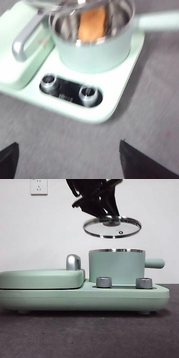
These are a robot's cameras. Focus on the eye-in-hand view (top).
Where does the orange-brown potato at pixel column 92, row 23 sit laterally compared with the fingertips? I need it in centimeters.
Right by 4.2 cm
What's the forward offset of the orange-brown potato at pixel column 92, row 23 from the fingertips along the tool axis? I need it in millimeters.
Approx. 269 mm
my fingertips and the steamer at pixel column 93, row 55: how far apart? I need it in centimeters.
Approx. 24.8 cm
